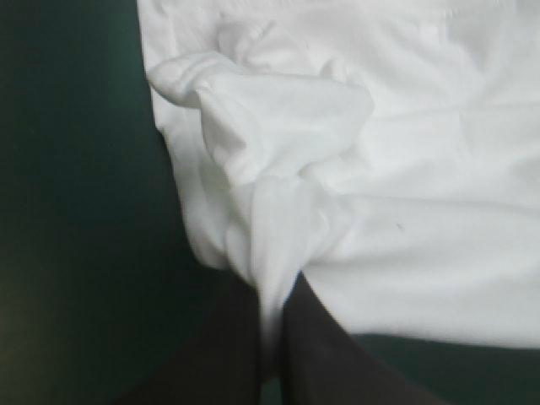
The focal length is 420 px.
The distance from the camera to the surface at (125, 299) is 25 cm.
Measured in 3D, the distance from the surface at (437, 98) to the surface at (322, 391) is 25 cm.
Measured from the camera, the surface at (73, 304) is 24 cm away.
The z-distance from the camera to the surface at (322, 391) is 6 cm.
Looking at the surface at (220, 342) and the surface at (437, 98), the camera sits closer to the surface at (220, 342).
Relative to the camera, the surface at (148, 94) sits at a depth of 26 cm.
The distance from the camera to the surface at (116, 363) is 24 cm.
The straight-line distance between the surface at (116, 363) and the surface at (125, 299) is 4 cm.
